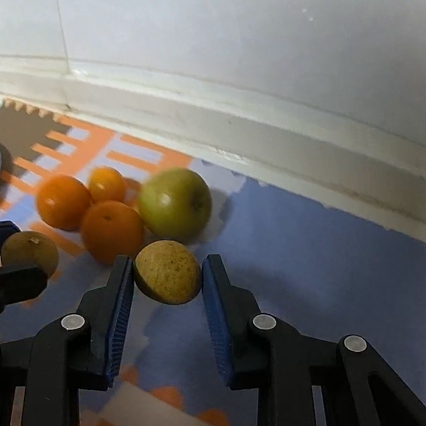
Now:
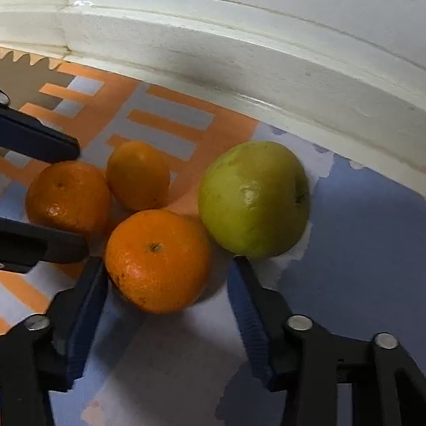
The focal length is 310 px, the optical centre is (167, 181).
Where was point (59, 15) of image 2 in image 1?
[62, 81]
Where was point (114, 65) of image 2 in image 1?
[100, 120]
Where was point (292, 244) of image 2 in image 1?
[193, 221]
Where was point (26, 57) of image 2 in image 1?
[36, 111]
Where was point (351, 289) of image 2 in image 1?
[248, 261]
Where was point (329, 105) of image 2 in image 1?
[247, 144]
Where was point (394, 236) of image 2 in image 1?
[290, 230]
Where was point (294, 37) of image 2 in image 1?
[221, 97]
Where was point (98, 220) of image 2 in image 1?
[79, 209]
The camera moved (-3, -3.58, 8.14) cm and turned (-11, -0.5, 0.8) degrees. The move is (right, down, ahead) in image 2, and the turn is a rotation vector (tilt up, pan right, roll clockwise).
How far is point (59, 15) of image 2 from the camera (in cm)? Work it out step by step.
Match in image 1: (62, 81)
Lens distortion: too large to triangulate
Depth by eye ~ 23.6 cm
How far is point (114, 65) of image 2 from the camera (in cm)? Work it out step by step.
Match in image 1: (100, 120)
Lens distortion: too large to triangulate
Depth by eye ~ 23.3 cm
